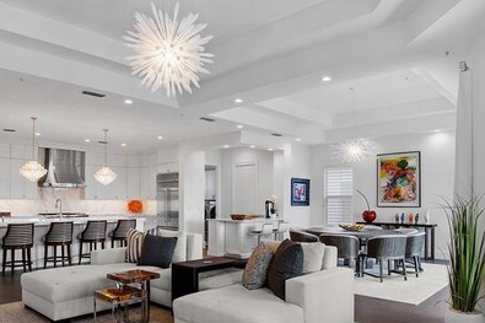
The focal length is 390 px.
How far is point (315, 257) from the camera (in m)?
3.711
